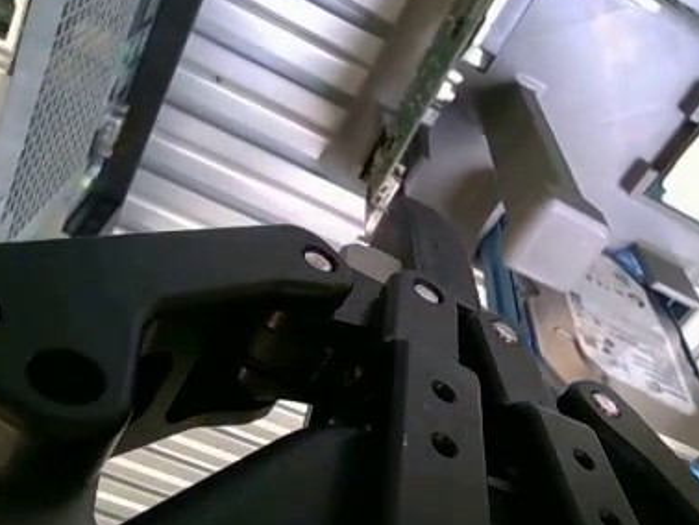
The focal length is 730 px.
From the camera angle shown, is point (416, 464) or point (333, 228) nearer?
point (416, 464)

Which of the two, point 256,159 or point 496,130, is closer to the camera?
point 496,130

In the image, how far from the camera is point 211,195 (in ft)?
1.293

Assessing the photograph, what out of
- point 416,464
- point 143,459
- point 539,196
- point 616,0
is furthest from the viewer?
point 143,459

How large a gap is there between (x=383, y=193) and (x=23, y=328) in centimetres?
23.2

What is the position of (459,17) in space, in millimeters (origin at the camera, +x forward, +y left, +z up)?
(289, -44, 97)

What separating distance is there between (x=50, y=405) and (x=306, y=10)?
0.303m

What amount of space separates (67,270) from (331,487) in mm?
38

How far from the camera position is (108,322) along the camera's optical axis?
3.11 inches

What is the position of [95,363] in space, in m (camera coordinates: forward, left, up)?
(0.073, 0.025, -0.010)

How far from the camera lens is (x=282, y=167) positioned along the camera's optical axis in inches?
15.08

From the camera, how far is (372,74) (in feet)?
1.155

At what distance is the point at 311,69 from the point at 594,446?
0.290m

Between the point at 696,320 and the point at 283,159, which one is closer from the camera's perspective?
the point at 283,159

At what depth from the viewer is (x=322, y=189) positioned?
1.275ft

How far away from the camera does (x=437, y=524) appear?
6.8cm

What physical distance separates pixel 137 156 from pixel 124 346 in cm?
30.4

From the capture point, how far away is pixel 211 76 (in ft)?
1.182

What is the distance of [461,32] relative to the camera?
0.275m

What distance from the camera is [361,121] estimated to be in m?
0.362

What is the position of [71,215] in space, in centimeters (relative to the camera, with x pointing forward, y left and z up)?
(34.6, 12.9, 2.2)

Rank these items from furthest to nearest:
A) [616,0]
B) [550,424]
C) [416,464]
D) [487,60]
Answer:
[616,0], [487,60], [550,424], [416,464]

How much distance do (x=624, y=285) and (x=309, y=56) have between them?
19.3 cm
